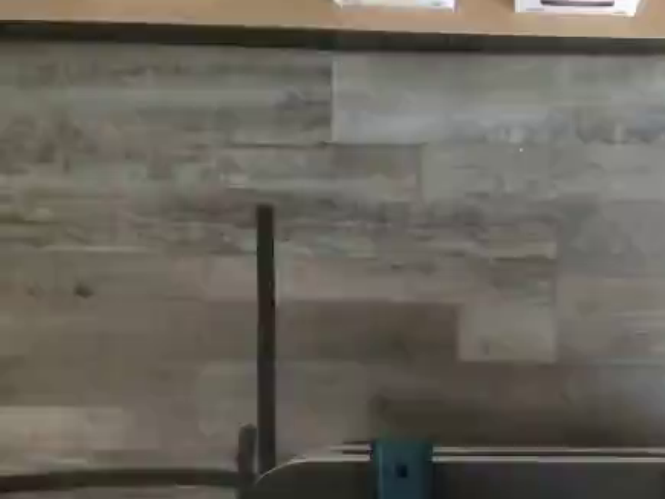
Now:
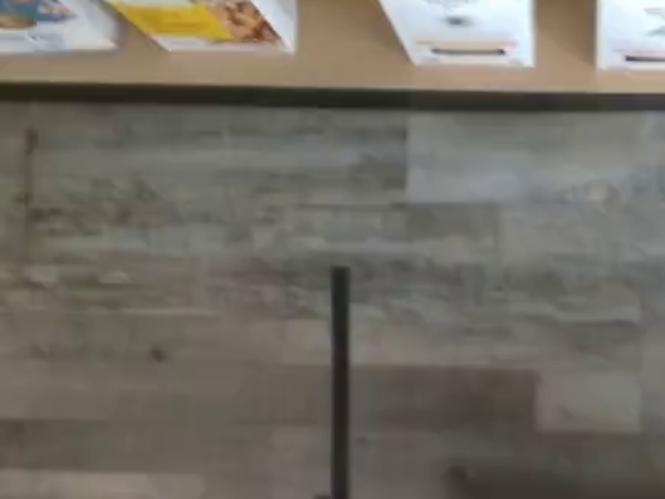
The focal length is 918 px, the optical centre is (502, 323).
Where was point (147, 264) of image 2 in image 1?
[72, 200]
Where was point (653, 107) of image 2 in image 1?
[570, 51]
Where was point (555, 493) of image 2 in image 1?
[476, 421]
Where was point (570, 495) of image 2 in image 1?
[490, 422]
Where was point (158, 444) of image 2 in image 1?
[86, 378]
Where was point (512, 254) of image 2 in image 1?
[435, 193]
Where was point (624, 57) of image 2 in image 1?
[540, 0]
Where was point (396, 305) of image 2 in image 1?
[321, 242]
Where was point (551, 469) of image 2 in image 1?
[471, 398]
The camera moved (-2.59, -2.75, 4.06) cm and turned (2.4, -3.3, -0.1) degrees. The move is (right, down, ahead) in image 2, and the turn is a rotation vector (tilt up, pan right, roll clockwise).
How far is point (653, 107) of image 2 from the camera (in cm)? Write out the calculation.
In image 1: (570, 51)
Lens distortion: small
Corrected for the turn = (570, 51) rotated by (-2.4, 3.3, 0.1) degrees = (623, 91)
Shift in x = 623 − 653 = -30 px
Pixels from centre = 623 − 502 = 121 px
Depth = (focal length × move right − pixels from centre × move ahead) / shift = (918 × (-2.59) − 121 × 4.06) / (-30) = (-2377.62 − 491.26) / (-30) = -2868.88 / (-30) = 95.6 cm
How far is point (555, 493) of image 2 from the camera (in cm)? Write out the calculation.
In image 1: (476, 421)
Lens distortion: small
Corrected for the turn = (476, 421) rotated by (-2.4, 3.3, 0.1) degrees = (529, 460)
Shift in y = 460 − 493 = -33 px
Pixels from centre = 460 − 323 = 137 px
Depth = (focal length × move down − pixels from centre × move ahead) / shift = (918 × (-2.75) − 137 × 4.06) / (-33) = (-2524.5 − 556.22) / (-33) = -3080.72 / (-33) = 93.4 cm
